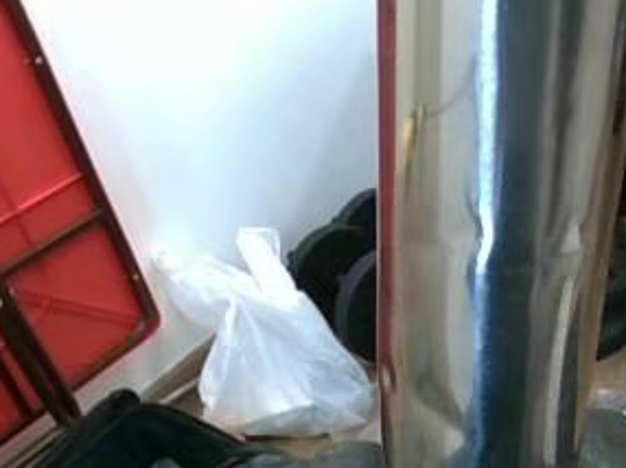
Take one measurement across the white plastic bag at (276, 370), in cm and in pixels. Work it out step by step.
Physical span ≈ 28.6 cm
Edges: (235, 267), (302, 435)
Span in the image = sqrt((302 - 235)^2 + (435 - 267)^2) = 181 px
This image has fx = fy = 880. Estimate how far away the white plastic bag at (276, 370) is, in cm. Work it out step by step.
Distance from the camera = focal length * physical span / span in the image = 880 * 28.6 / 181 = 139.0 cm
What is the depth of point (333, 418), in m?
1.371
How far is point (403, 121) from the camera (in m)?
0.068
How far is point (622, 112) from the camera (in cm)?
6.7
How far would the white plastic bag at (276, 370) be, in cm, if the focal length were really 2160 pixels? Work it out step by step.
Distance from the camera = focal length * physical span / span in the image = 2160 * 28.6 / 181 = 341.3 cm
